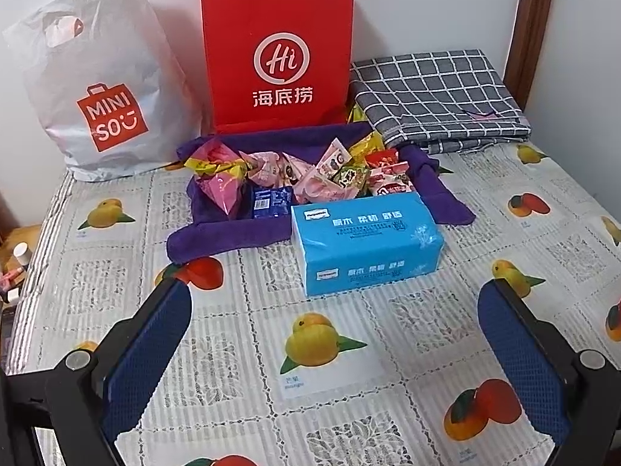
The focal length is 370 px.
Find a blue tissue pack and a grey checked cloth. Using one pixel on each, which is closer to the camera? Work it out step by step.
Blue tissue pack: pixel (376, 239), depth ≈ 38.1 cm
Grey checked cloth: pixel (443, 101), depth ≈ 68.3 cm
Depths: 38.1 < 68.3
Closer: blue tissue pack
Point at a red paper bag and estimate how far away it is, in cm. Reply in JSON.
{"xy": [275, 35], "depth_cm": 51.5}
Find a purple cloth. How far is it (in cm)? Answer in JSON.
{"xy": [212, 234], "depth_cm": 41.3}
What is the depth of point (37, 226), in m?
0.66
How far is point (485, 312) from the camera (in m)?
0.10
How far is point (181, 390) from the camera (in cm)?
28.1
